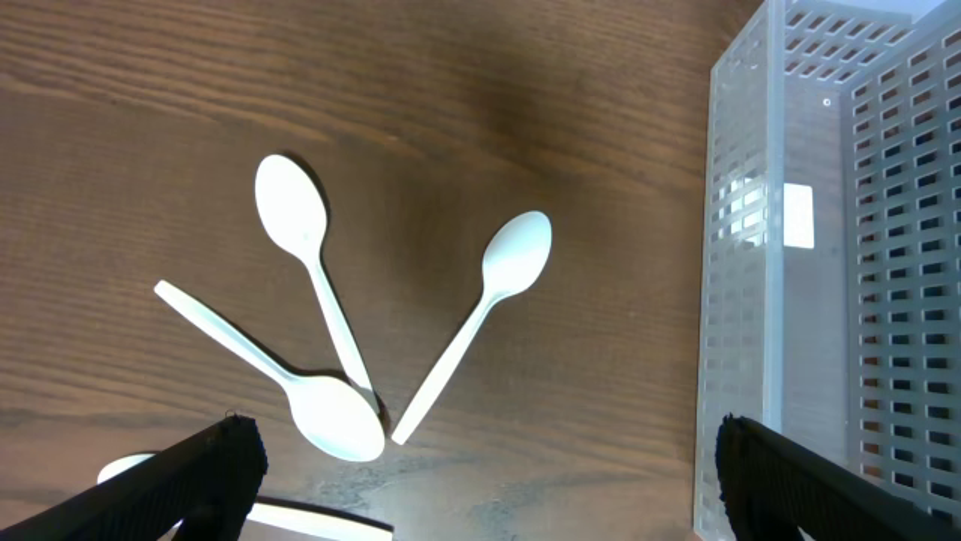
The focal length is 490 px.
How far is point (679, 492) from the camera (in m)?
0.303
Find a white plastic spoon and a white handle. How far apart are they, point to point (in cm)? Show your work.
White plastic spoon: at (518, 248), depth ≈ 31.4 cm
White handle: at (442, 370), depth ≈ 30.0 cm
Offset in the image plane ≈ 8.9 cm
Depth offset = 31.4 - 30.0 = 1.4 cm
Distance = √(offset in the image plane² + depth offset²) = √(8.9² + 1.4²) = 9.0 cm
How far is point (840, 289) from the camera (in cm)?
33.2
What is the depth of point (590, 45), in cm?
34.6
